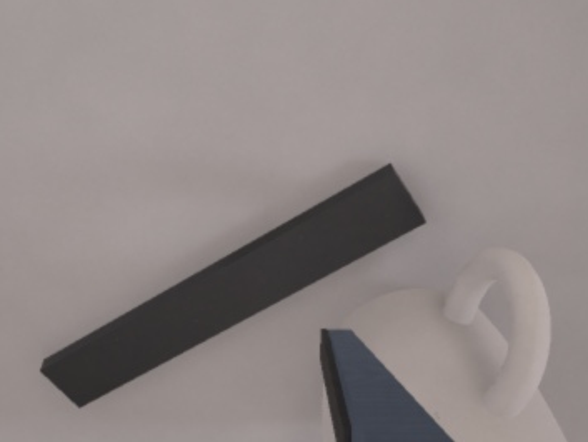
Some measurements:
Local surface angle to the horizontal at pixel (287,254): 0 deg
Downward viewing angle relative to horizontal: 59 deg
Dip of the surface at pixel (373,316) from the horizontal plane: 80 deg
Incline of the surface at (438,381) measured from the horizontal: 88 deg
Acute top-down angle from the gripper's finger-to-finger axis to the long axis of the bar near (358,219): 34 deg
